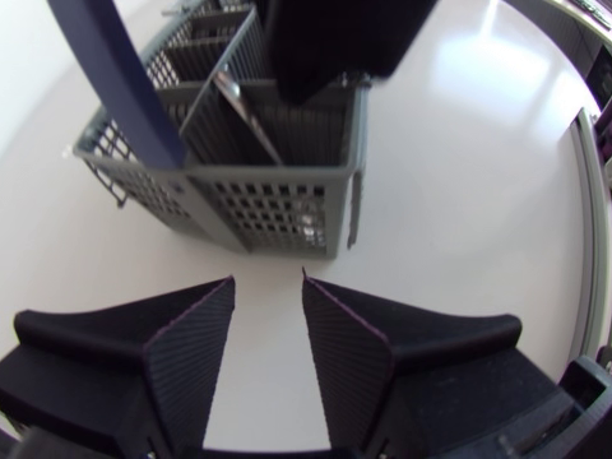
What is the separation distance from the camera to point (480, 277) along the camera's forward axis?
0.19 metres

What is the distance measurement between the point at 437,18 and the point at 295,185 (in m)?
0.43

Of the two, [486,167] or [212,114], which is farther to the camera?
[486,167]

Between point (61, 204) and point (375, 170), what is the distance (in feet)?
1.13

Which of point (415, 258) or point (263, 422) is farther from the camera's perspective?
point (415, 258)

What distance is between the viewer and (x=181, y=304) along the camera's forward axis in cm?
6.9

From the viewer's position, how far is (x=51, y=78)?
0.37 metres

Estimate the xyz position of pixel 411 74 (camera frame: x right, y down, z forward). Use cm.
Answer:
(12.5, -17.1, 27.9)

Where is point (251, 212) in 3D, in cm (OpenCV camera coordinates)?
(-3.0, -1.0, 16.0)

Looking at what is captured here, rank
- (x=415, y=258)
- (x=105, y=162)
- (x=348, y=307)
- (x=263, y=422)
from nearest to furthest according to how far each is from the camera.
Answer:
(x=348, y=307), (x=105, y=162), (x=263, y=422), (x=415, y=258)

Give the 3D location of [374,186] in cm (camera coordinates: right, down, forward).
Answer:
(5.6, -3.4, 22.8)

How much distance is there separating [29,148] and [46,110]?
0.10 m

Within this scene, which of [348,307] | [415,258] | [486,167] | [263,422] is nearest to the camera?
[348,307]

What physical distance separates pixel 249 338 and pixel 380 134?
0.20 metres

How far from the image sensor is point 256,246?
0.685 ft

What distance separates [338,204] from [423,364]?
0.335 ft

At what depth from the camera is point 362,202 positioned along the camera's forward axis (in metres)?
0.22

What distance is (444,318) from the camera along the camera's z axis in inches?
2.40

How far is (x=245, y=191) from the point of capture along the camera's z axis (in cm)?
13.8

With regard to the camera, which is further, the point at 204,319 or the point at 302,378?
the point at 302,378

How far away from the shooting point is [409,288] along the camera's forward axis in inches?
7.69

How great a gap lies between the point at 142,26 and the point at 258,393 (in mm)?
659

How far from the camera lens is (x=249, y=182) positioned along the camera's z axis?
13.1 cm
